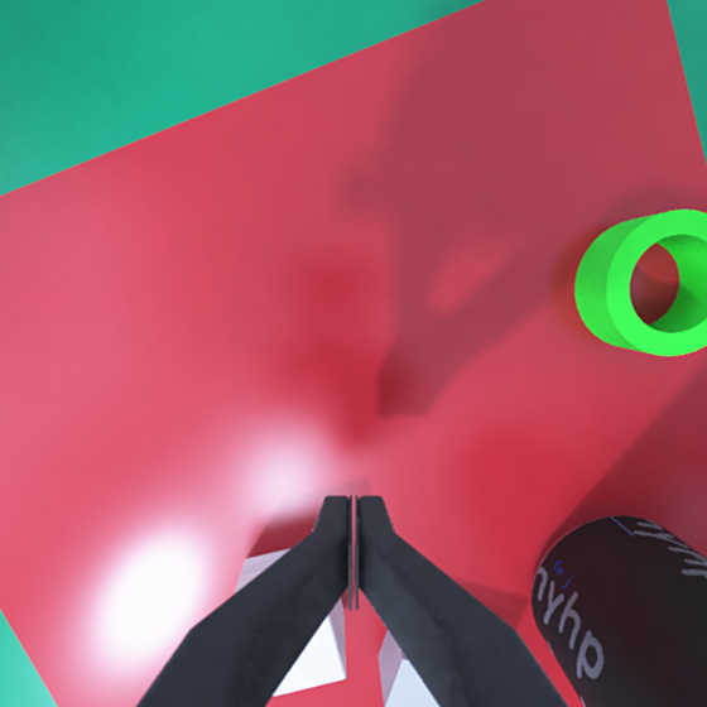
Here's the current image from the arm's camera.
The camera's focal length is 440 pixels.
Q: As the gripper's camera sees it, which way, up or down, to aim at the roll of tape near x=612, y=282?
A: From the wrist cam's viewpoint, getting the tool on the roll of tape near x=612, y=282 means going up.
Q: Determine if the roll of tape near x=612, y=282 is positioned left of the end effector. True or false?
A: False
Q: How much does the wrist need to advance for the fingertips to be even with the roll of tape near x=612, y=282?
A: Depth-wise, along the approach, the roll of tape near x=612, y=282 lies in front of the fingers by 2.1 cm.
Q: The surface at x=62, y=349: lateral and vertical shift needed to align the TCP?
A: The sideways and vertical offset from the gripper's axis to the surface at x=62, y=349 is 10.4 cm to the left and 4.9 cm up.
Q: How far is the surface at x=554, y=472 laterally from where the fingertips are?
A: For the fingers to line up with the surface at x=554, y=472, the hand should shift 7.9 cm to the right.
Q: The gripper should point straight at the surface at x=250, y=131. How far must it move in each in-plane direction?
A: Relative to where the gripper currently aims, the surface at x=250, y=131 lies 3.5 cm to the left and 12.2 cm up.
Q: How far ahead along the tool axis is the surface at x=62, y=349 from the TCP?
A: In the gripper's forward direction, the gap from the tips to the surface at x=62, y=349 measures 3.2 cm.
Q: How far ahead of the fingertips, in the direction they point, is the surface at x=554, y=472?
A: Only counting the approach direction, the surface at x=554, y=472 is forward of the fingertip plane by 4.1 cm.
